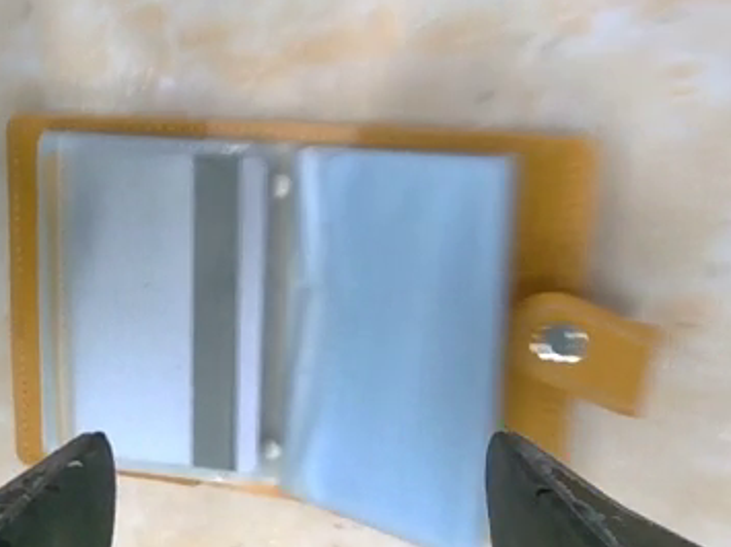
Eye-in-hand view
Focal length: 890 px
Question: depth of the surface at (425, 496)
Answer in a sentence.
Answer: The surface at (425, 496) is at a depth of 21.9 cm.

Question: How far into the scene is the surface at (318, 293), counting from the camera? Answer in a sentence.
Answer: The distance between the lens and the surface at (318, 293) is 23.2 cm.

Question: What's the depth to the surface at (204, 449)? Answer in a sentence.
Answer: From the viewpoint of this photo, the surface at (204, 449) is 24.3 cm away.

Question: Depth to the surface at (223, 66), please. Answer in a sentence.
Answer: The camera sees the surface at (223, 66) at a depth of 23.8 cm.

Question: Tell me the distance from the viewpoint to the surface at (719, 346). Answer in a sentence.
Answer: Along the camera's viewing axis, the surface at (719, 346) is 22.2 cm out.

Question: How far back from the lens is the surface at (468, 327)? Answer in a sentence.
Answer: The z-distance from the camera to the surface at (468, 327) is 22.2 cm.

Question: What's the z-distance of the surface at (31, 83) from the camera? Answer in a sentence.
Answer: Looking through the camera, the surface at (31, 83) is about 25.0 cm away.

